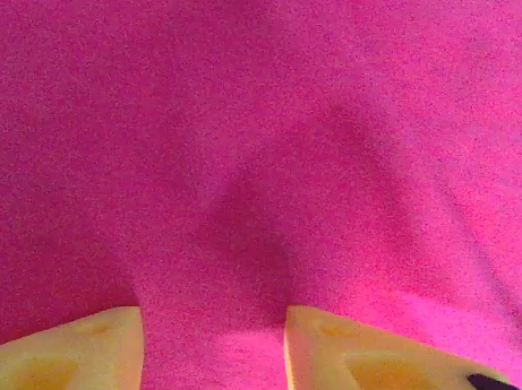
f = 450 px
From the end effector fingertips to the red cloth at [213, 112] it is 46 mm.
